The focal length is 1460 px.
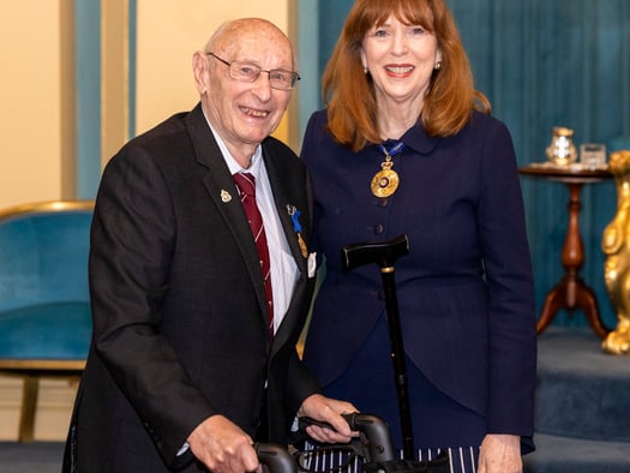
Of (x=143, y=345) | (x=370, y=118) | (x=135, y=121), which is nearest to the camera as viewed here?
(x=143, y=345)

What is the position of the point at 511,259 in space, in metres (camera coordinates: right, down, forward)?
(0.35, 0.04, 2.56)

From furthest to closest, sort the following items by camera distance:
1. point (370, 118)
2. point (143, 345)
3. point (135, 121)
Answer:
point (135, 121)
point (370, 118)
point (143, 345)

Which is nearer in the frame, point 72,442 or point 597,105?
point 72,442

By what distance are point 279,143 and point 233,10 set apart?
397cm

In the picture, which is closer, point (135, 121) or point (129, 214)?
point (129, 214)

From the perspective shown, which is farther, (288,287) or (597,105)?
(597,105)

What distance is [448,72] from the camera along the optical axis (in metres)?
2.65

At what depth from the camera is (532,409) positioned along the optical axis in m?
2.60

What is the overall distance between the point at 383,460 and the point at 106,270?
1.71 feet

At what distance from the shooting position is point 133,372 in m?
2.21

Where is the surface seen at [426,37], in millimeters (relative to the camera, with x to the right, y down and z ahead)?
(200, -356, 2616)

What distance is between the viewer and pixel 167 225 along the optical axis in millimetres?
2305

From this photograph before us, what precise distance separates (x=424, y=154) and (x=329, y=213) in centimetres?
20

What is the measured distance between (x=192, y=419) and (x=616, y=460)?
3041 millimetres

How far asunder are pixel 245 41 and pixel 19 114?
4.26 metres

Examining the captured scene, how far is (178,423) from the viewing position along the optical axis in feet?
7.13

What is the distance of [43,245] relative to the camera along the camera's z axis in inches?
246

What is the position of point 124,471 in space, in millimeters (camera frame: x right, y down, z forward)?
(-304, 373, 2331)

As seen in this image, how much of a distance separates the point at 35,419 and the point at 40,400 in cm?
9

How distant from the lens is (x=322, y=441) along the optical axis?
2531 millimetres

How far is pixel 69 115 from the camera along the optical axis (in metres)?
6.56

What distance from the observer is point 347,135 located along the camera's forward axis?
8.77ft
